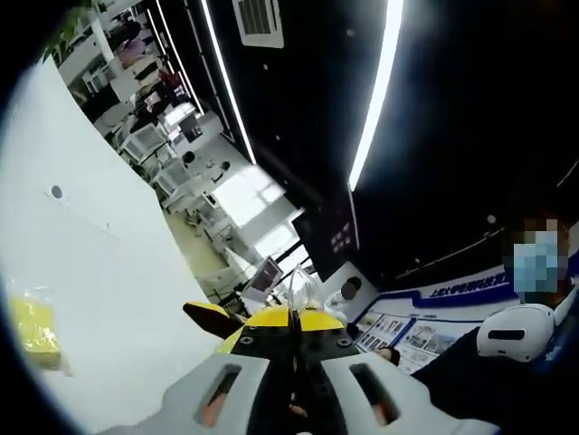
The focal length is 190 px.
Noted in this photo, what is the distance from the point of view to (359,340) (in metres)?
2.734

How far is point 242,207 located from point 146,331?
5165 millimetres

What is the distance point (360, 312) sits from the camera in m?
4.061

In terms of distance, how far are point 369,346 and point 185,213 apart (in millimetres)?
4943

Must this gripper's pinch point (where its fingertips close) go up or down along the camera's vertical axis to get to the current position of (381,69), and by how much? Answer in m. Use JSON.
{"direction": "up", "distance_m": 1.202}

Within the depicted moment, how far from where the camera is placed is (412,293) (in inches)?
105.06

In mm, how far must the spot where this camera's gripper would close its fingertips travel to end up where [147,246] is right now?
670

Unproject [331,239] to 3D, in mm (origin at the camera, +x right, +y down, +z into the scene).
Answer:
(206, 114, 1004)

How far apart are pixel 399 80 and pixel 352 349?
7.127ft

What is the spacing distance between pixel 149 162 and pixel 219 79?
292.9cm

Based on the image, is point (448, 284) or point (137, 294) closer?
point (137, 294)

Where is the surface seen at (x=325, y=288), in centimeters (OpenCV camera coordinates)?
(78.9, 170.9, 440.6)

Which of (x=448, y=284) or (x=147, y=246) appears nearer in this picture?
(x=147, y=246)

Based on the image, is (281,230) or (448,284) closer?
(448,284)

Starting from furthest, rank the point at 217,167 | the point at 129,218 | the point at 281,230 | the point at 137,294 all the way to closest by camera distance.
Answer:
1. the point at 281,230
2. the point at 217,167
3. the point at 129,218
4. the point at 137,294

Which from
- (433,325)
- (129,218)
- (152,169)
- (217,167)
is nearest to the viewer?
(129,218)

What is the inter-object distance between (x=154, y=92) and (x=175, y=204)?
7.320 feet

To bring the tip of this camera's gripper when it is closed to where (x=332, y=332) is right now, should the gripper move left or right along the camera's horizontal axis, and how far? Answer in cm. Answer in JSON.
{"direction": "right", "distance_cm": 2.1}

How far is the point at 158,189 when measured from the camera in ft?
8.728

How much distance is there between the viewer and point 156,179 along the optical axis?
2.308 metres

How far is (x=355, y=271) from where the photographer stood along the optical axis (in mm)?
4668

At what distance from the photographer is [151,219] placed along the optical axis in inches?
27.88

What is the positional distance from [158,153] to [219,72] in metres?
2.705

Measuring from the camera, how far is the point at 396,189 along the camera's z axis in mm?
2411

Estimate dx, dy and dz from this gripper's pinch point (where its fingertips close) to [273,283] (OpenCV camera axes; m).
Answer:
(-0.109, 0.330, 0.953)

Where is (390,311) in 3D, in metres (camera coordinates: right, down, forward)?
(1.743, 1.660, 2.816)

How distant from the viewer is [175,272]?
0.634 metres
